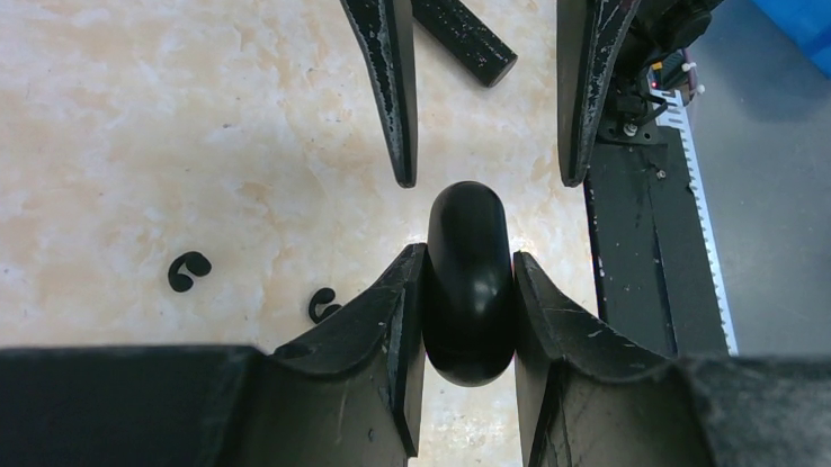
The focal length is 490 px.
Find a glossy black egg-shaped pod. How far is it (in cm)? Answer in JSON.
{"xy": [468, 279], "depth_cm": 11.9}
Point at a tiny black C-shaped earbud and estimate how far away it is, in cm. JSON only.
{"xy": [193, 259], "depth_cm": 31.9}
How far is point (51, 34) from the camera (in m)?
0.355
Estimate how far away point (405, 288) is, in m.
0.107
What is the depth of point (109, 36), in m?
0.367
